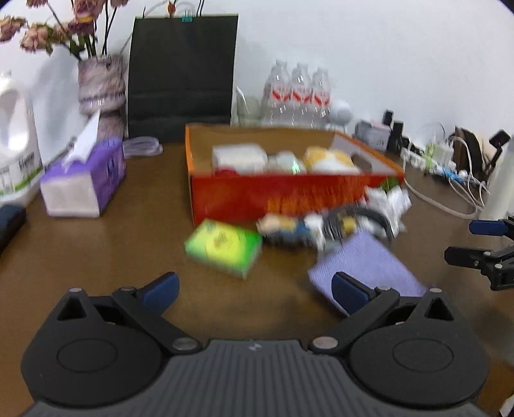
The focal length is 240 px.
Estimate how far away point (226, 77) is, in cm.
49.5
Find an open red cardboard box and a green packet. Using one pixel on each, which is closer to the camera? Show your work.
Open red cardboard box: at (289, 195), depth ≈ 28.8 cm
Green packet: at (225, 247), depth ≈ 23.3 cm
Compare the depths: 23.3 < 28.8
Closer to the camera: green packet
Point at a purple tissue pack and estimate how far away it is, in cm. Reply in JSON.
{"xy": [85, 180], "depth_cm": 24.8}
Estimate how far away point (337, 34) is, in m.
0.553
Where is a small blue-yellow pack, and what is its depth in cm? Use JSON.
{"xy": [286, 229], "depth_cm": 26.9}
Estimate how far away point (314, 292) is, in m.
0.221
